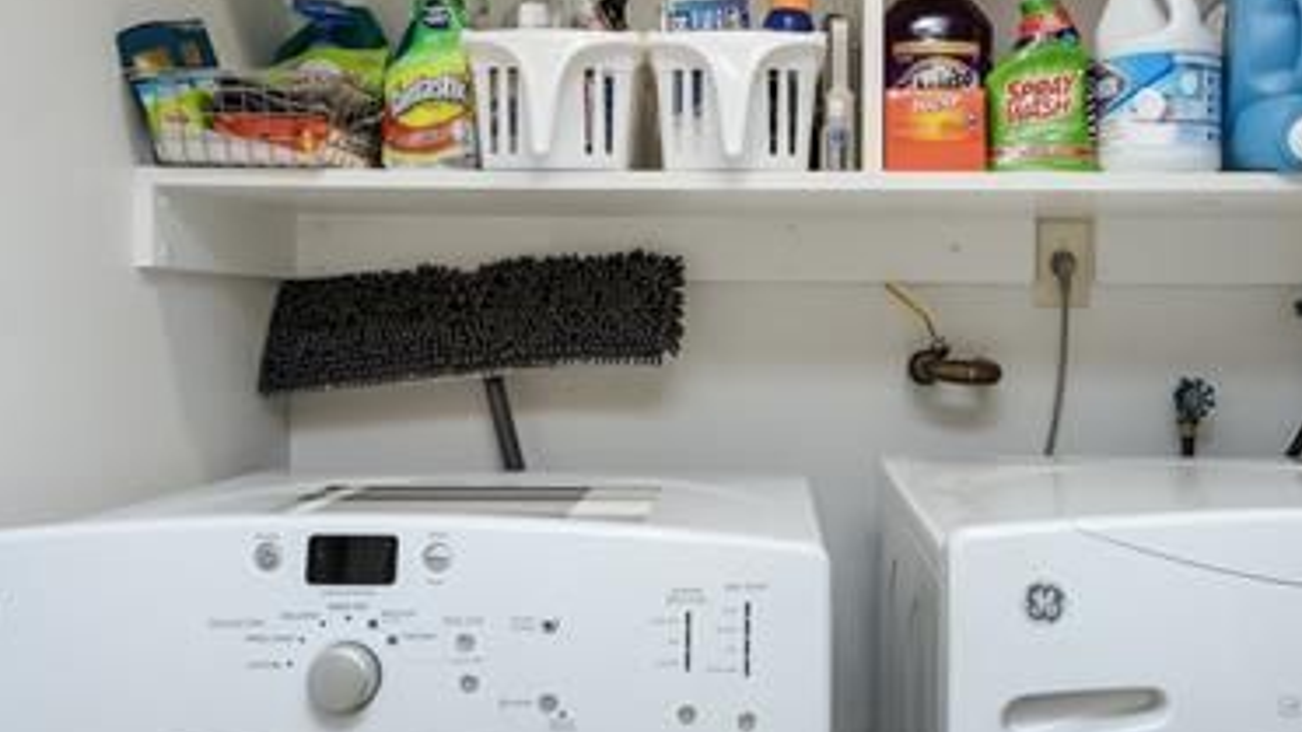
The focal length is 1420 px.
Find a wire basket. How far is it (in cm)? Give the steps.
Location: (260, 117)
Endpoints: (141, 110), (379, 127)
Size in the image = sqrt((379 - 141)^2 + (127 - 110)^2) = 239 px
Physical size ≈ 25.4 cm
Distance = focal length * physical size / size in the image = 1420 * 25.4 / 239 = 150.9 cm
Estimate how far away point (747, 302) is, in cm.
187.1
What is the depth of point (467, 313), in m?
1.826
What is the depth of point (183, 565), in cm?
108.7
